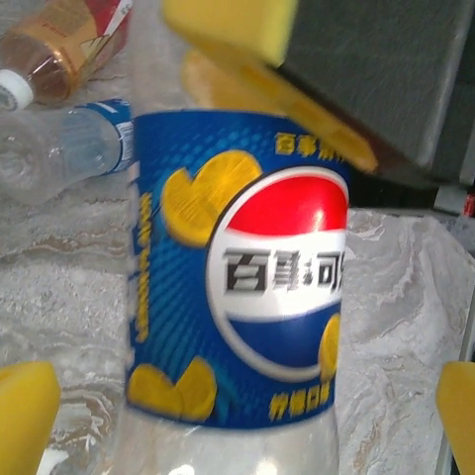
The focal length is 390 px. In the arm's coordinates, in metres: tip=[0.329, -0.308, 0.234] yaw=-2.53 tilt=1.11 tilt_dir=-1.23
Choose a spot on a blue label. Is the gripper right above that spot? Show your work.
Blue label: pixel (237, 297)
Spot straight below the gripper: (246, 384)
Gap right in the image ≈ -0.008 m
Gap up in the image ≈ 0.017 m
Image right, in the arm's axes = (cos(yaw), sin(yaw)) = (cos(-2.53), sin(-2.53)) = (-0.819, -0.574)
Image up, in the arm's axes = (-sin(yaw), cos(yaw)) = (0.574, -0.819)
Move = gap right * image right + gap up * image up = -0.008 * (-0.819, -0.574) + 0.017 * (0.574, -0.819) = (0.016, -0.009) m
Goal = tip + move = (0.329, -0.308) + (0.016, -0.009) = (0.345, -0.317) m
Distance to move = sqrt(0.016^2 + (-0.009)^2) = 0.018 m
Lined up (within 0.02 m)? 0.018 < 0.02, so yes
